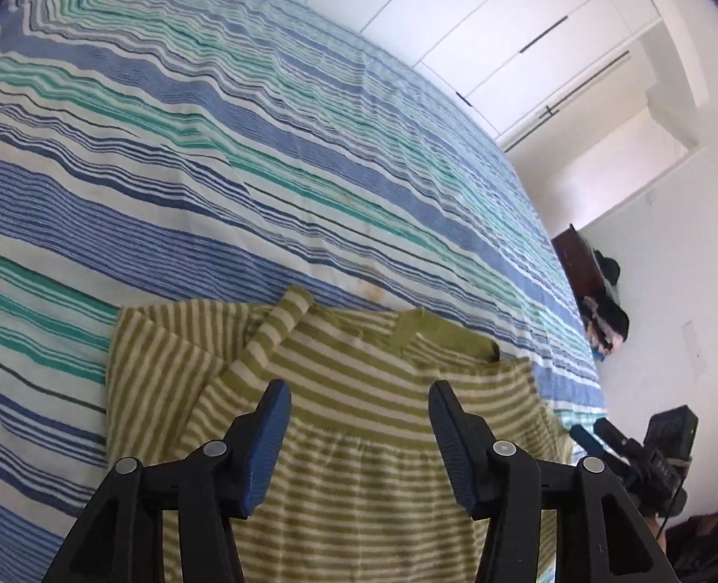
- How far into the scene is point (284, 103), counting from the camera? I need it in inches. Reply in plain English.
- Somewhere near 12.9 in.
- Distance of the bed cover near (208, 171) from camera < 20 in?
- Yes
- The solid green collar near (445, 333) is how far from the camera? I need it in inches. Reply in plain English.
- The solid green collar near (445, 333) sits about 10.8 in away.
- What's the depth to point (107, 300)? I need it in inches. Reply in plain English.
- I'd say 5.0 in.
- Between point (249, 172) and point (312, 566), which is further from where the shot was taken? Reply in plain English.
- Point (249, 172), by depth.
